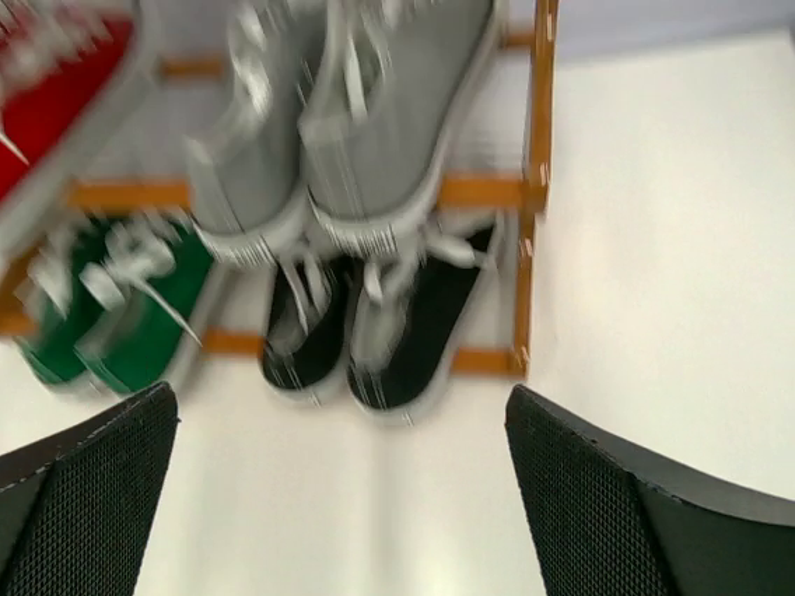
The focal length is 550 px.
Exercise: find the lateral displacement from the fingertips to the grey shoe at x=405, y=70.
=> right 2.9 cm
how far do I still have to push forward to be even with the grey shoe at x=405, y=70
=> roughly 18.9 cm
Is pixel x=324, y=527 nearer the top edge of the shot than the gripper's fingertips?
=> no
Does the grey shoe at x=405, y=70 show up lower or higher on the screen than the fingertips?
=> higher
